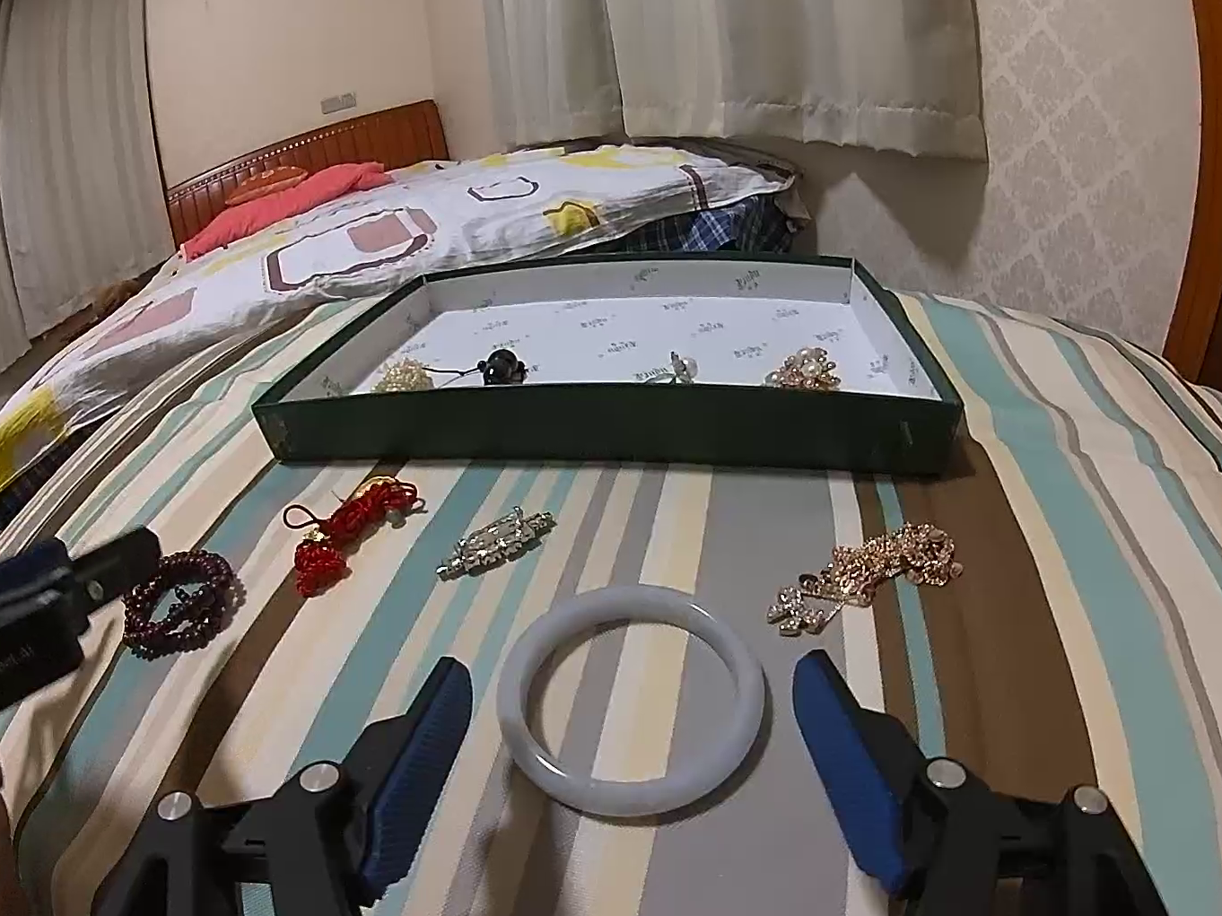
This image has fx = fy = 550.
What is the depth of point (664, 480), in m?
0.21
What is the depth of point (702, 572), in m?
0.17
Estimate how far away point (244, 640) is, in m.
0.16
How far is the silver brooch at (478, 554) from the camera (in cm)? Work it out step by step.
Actual size ≈ 4.6 cm
Endpoints: (439, 576), (551, 514)
Apparent size = √((551 - 439)² + (576 - 514)²) = 128 px
Depth = focal length · actual size / apparent size = 550 · 4.6 / 128 = 19.8 cm
